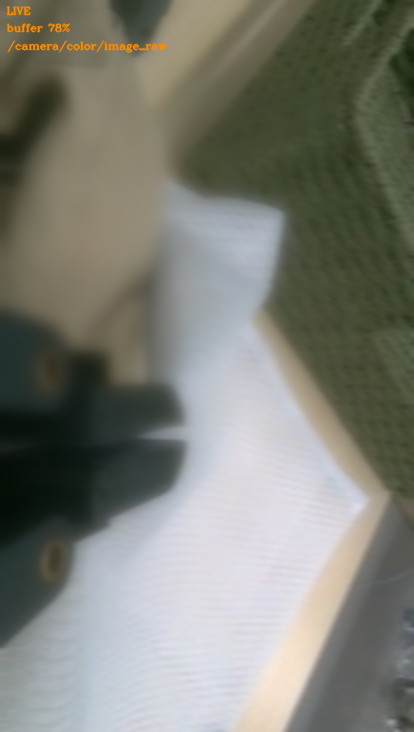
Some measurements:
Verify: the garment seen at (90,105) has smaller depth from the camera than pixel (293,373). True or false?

true

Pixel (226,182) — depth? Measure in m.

Around 0.31 meters.

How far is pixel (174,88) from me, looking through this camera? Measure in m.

0.33 meters.

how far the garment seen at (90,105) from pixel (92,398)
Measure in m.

Somewhere around 0.07 meters.

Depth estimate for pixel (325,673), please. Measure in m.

Looks like 1.60 meters.

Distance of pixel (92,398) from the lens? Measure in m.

Estimated at 0.08 meters.

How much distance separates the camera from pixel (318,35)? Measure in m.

About 0.35 meters from the camera.

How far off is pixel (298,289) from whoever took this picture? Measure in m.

About 0.36 meters from the camera.

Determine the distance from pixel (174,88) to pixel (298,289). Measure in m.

Straight line: 0.14 meters.

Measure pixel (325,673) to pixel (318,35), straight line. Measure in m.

Around 1.70 meters.

